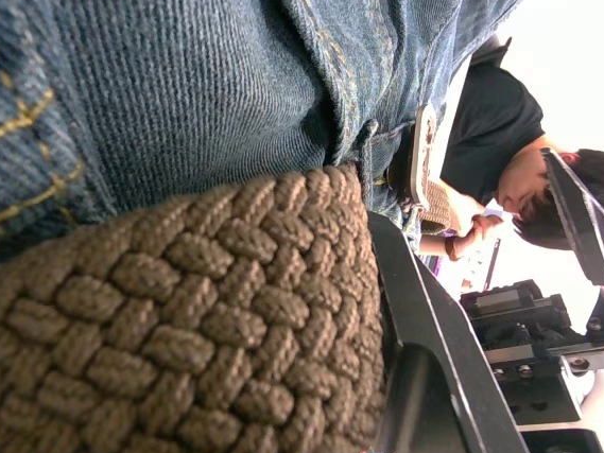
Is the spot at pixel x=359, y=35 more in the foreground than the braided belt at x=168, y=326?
No
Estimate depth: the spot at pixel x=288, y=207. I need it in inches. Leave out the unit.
2.4
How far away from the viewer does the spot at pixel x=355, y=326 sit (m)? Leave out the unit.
0.062
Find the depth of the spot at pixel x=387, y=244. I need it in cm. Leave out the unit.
7.3
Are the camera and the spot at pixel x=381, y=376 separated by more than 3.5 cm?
Yes
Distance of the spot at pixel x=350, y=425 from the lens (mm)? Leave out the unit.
60
